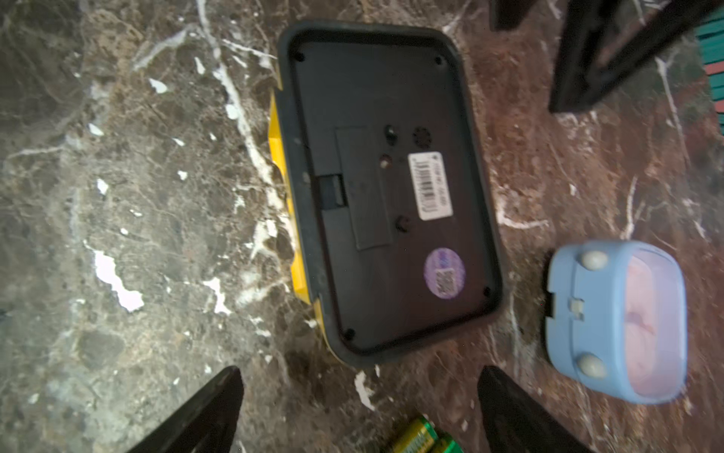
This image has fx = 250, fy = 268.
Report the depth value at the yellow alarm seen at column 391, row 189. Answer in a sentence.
From the lens, the yellow alarm seen at column 391, row 189 is about 125 mm away.
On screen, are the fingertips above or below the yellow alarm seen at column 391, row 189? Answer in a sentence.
The fingertips appear below the yellow alarm seen at column 391, row 189 in the frame.
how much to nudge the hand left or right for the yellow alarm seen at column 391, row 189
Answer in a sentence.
Measured sideways from the fingers, the position of the yellow alarm seen at column 391, row 189 is 15 mm to the right.
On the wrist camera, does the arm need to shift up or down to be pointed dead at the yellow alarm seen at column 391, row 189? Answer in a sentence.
In my own camera frame, to point at the yellow alarm seen at column 391, row 189 I have to go up.
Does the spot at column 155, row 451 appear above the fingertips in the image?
No.
